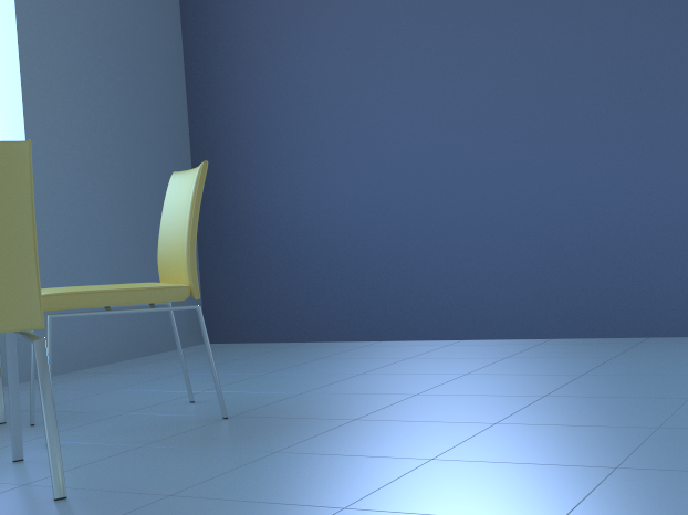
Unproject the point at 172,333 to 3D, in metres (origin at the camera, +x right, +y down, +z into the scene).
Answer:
(-0.78, 0.35, 4.57)

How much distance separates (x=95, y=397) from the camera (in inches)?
130

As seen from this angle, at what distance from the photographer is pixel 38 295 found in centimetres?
199

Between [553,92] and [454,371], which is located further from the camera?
[553,92]

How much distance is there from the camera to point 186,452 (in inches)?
90.6

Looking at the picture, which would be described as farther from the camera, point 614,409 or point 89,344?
point 89,344

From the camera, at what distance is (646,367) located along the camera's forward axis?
297cm

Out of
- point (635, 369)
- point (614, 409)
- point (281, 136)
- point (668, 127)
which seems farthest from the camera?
point (281, 136)

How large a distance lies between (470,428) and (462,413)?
183mm

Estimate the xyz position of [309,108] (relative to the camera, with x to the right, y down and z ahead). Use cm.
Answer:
(-15, -66, 439)

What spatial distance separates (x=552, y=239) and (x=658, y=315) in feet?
1.67

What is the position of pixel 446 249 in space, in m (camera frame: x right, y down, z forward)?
(0.43, -0.03, 4.08)

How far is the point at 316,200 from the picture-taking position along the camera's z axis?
4.39 metres

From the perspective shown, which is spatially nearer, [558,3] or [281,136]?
[558,3]

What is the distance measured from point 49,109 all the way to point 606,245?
89.3 inches

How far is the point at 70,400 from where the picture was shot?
3269mm

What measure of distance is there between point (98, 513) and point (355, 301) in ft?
8.36

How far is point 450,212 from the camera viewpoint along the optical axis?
4.06 metres

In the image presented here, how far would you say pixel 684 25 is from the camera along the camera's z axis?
3.53 metres

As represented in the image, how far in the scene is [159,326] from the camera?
450 cm

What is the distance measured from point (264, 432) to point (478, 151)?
1902 millimetres

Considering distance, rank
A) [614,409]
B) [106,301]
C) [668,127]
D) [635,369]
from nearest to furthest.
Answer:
[614,409]
[106,301]
[635,369]
[668,127]

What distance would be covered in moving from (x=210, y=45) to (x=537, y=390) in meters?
2.62
